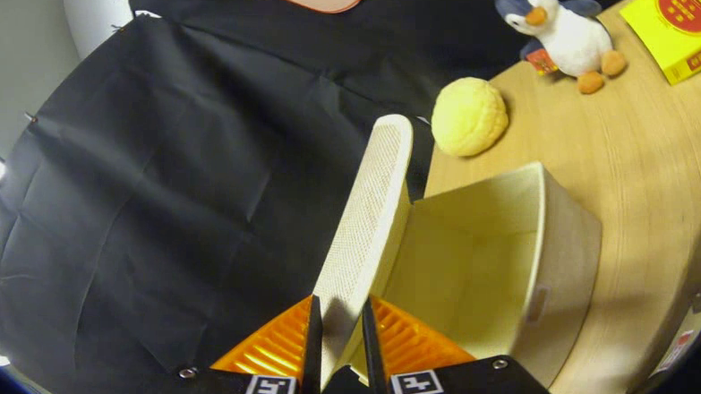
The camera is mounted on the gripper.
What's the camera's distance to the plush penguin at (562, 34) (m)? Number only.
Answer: 0.282
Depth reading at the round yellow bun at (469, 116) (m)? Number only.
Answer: 0.475
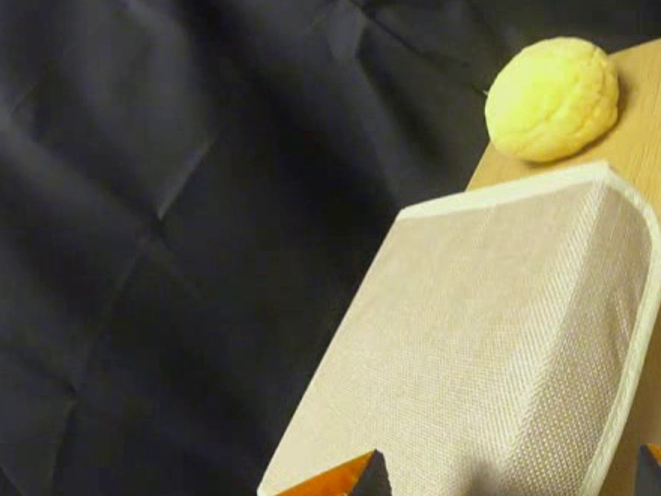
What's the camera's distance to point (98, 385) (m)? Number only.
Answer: 0.765
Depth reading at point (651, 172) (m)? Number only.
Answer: 0.398
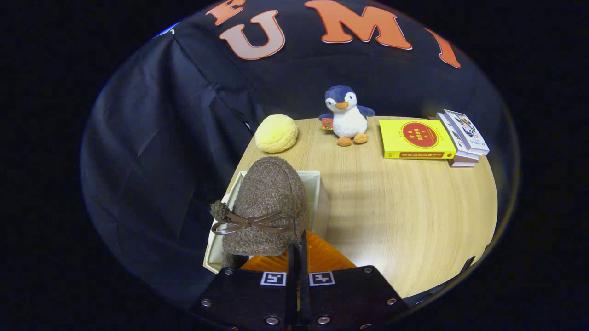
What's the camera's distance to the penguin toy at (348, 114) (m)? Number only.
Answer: 0.438
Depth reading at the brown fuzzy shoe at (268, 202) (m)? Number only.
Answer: 0.139
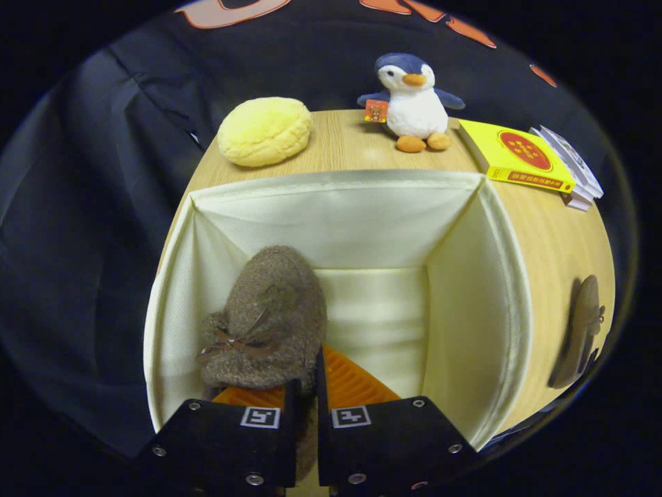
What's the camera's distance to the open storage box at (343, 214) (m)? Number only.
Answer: 0.157
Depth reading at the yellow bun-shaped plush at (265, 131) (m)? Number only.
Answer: 0.286
